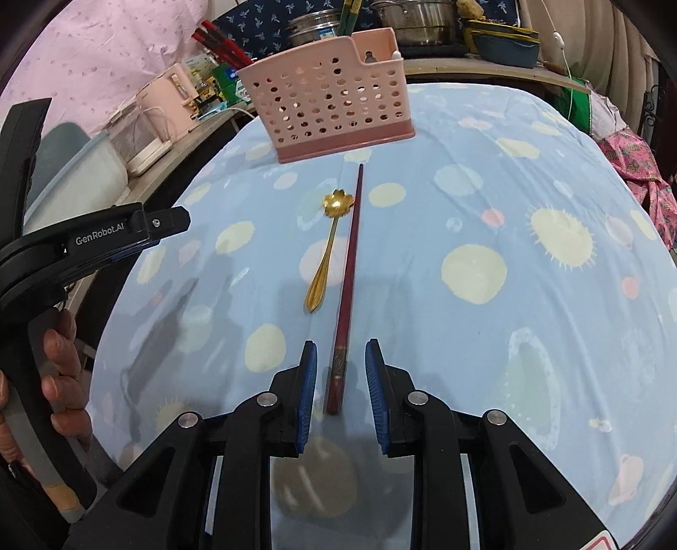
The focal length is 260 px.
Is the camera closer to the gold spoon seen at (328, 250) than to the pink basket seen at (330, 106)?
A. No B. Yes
B.

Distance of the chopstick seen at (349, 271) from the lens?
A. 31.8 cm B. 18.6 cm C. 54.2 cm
B.

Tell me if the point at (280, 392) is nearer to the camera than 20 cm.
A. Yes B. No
A.

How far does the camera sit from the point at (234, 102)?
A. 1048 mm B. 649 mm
B.

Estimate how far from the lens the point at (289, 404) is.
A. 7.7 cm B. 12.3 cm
A.

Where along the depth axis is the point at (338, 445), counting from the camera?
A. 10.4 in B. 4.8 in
B.

